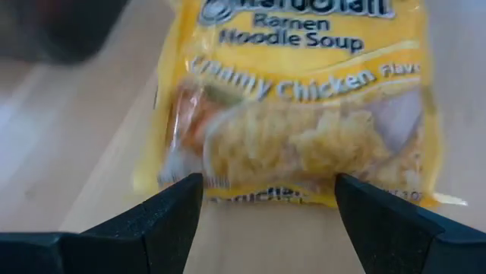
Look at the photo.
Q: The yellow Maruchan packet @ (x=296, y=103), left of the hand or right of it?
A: Right
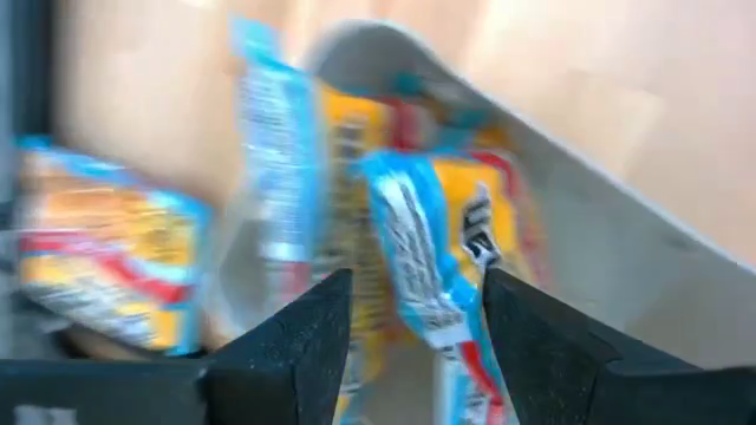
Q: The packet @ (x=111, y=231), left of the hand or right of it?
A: Left
